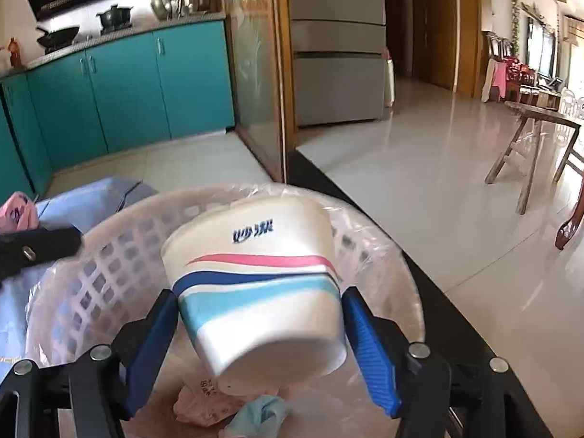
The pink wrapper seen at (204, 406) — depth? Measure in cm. ~24.1 centimeters
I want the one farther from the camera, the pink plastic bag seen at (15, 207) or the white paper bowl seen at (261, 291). the pink plastic bag
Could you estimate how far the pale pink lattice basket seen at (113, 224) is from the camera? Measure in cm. ~25.5 centimeters
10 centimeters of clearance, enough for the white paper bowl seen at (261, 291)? yes
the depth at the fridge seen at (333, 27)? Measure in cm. ~150.2 centimeters
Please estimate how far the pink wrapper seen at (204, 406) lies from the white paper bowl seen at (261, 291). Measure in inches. ~8.4 inches
